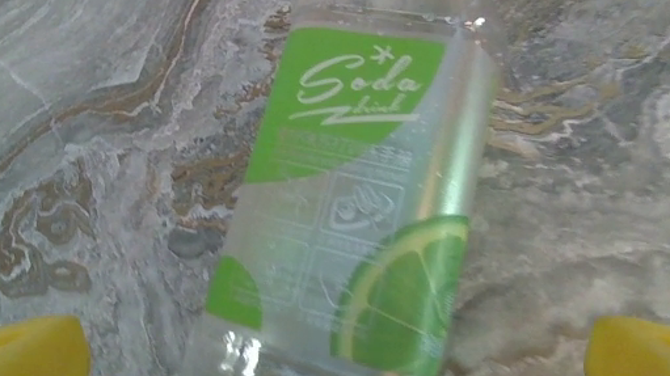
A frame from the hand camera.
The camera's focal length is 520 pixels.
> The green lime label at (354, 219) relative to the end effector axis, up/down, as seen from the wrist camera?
Up: 12 mm.
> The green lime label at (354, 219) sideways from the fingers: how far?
Right: 4 mm.
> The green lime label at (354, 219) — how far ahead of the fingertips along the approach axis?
23 mm.
